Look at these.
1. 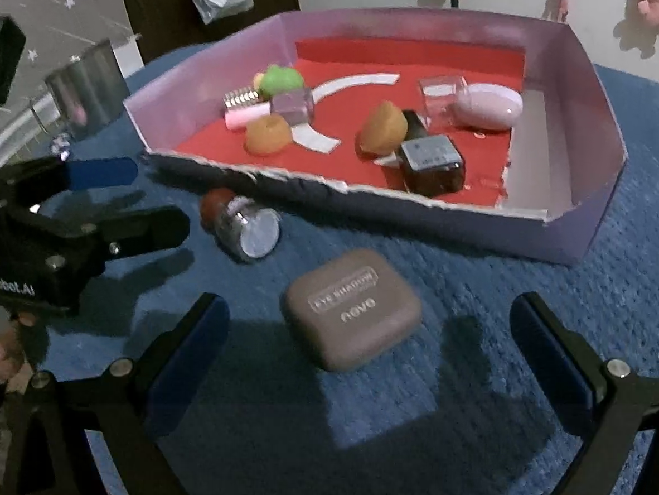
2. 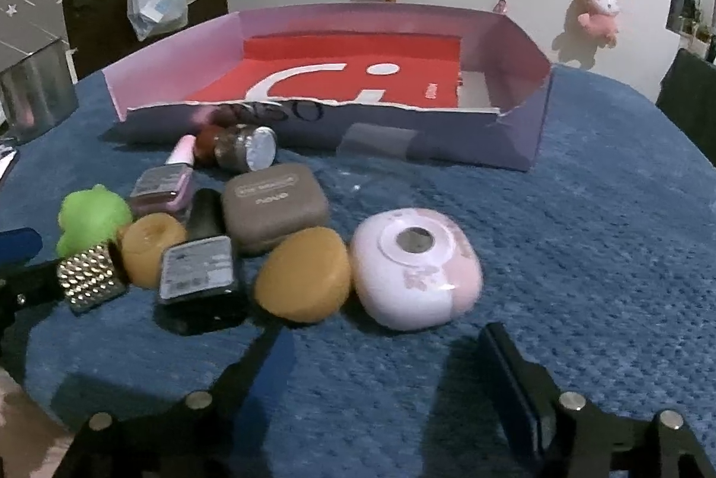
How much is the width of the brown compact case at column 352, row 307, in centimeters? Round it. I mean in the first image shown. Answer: 5
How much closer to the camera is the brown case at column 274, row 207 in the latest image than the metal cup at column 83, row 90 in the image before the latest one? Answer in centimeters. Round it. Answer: 17
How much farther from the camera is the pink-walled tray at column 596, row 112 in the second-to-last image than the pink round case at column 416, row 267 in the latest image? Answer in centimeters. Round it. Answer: 3
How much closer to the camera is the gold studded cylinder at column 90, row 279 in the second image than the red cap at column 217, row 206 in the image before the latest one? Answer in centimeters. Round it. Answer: 6
